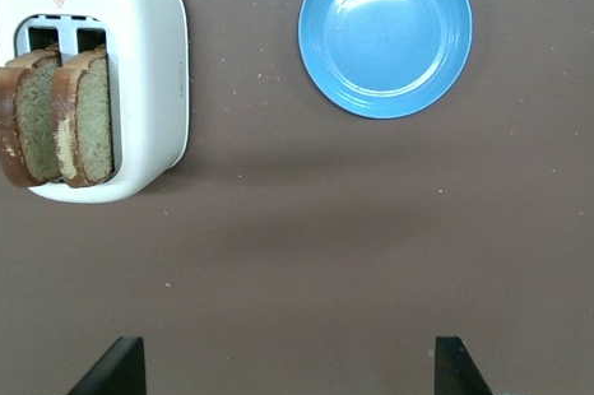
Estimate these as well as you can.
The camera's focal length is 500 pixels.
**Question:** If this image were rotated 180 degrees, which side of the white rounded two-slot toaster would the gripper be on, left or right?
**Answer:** left

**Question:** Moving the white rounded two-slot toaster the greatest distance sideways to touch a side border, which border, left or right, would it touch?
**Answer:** right

